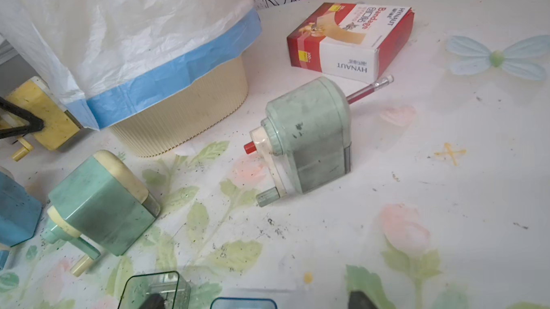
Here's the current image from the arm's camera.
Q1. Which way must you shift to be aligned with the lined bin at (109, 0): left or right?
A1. left

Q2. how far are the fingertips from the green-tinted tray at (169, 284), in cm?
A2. roughly 17.1 cm

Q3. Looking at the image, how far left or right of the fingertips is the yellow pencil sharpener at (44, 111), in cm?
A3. left 30.1 cm

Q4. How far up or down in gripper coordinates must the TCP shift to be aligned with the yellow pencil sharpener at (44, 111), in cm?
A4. down 4.0 cm

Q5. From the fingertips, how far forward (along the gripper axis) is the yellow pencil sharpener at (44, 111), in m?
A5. roughly 0.300 m

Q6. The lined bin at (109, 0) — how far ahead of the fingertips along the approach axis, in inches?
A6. roughly 6.7 in

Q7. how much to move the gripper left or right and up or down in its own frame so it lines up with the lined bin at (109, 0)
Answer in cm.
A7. left 11.3 cm and up 8.9 cm

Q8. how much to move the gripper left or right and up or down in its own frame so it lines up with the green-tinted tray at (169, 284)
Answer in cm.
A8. left 7.6 cm and down 11.7 cm

